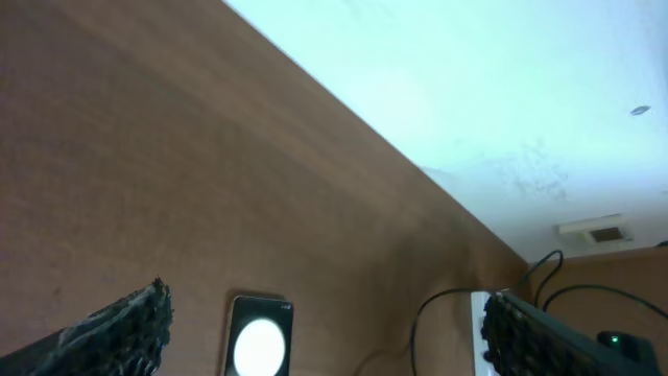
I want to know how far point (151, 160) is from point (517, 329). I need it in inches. 12.1 inches
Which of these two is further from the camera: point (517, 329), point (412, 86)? point (412, 86)
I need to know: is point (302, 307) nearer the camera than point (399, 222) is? yes
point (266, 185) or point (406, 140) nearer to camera point (266, 185)
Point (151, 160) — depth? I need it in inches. 11.9 inches
